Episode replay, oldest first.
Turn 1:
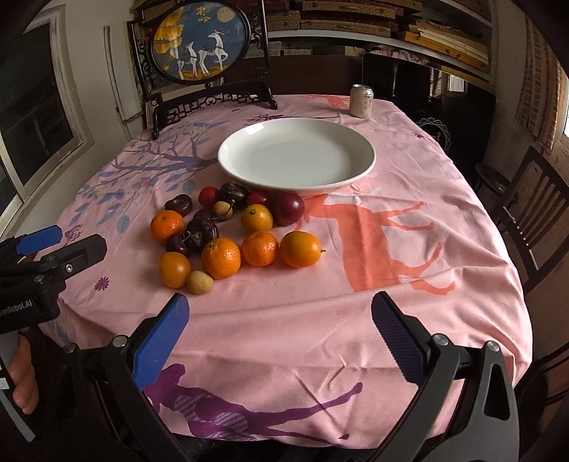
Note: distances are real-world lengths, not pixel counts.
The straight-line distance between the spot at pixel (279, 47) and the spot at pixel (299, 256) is 55.6 inches.
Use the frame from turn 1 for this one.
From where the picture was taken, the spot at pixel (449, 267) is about 7.8 inches away.
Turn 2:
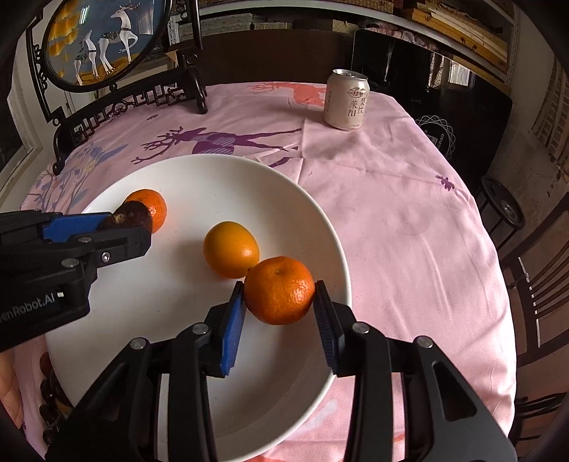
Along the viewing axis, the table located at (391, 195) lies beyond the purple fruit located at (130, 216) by 3.1 inches.
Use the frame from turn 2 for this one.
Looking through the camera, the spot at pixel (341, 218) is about 7.6 inches away.
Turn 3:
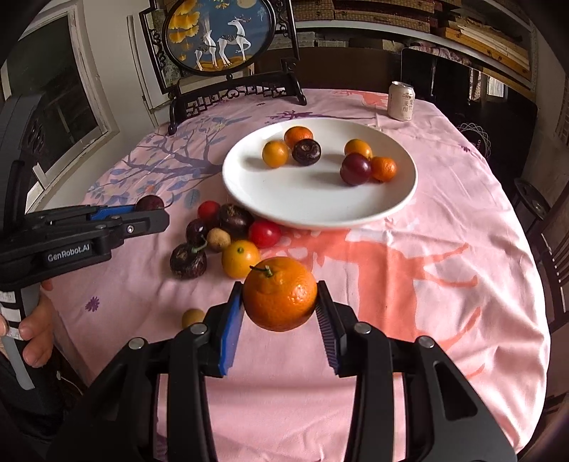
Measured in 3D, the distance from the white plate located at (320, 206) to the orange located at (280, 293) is 6.4 inches.
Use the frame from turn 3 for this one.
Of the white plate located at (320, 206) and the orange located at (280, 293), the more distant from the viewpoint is the white plate.
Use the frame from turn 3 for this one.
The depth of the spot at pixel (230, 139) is 15.7 inches.
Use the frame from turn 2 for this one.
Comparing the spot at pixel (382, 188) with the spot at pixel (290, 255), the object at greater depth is the spot at pixel (382, 188).
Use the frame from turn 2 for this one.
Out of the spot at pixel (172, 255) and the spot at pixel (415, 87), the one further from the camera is the spot at pixel (415, 87).
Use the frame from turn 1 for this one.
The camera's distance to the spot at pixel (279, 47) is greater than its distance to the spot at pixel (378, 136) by 23.1 inches.
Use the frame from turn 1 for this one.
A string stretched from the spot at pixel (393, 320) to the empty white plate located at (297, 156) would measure 12.7 inches.
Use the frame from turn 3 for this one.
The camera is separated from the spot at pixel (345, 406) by 4.5 inches.
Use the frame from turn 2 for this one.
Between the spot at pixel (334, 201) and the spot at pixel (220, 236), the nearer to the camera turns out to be the spot at pixel (220, 236).
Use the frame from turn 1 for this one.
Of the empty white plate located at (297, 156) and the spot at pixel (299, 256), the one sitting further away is the empty white plate located at (297, 156).
